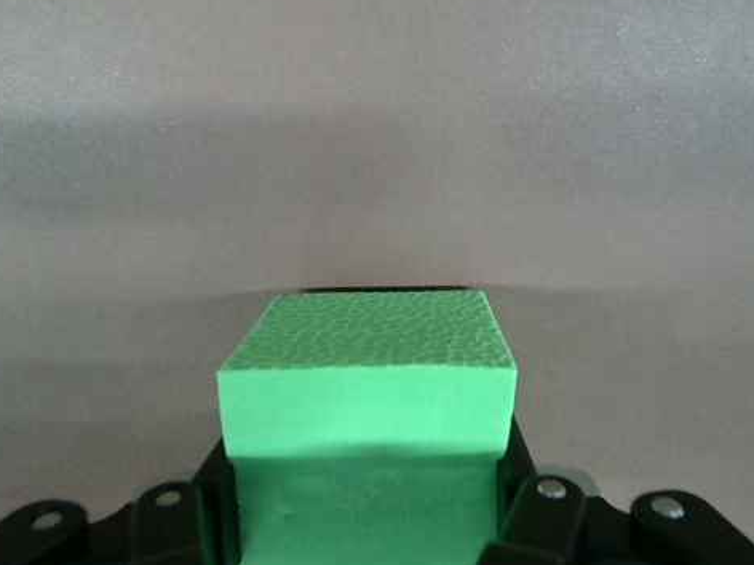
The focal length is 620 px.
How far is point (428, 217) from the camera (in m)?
0.186
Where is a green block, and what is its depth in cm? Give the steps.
Location: (368, 403)
Edges: (224, 438), (507, 438)
Apparent size = 507 − 224 = 283 px
Actual size ≈ 5.7 cm
Depth = focal length × actual size / apparent size = 620 × 5.7 / 283 = 12.5 cm
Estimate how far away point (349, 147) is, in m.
0.183
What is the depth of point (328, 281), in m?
0.189
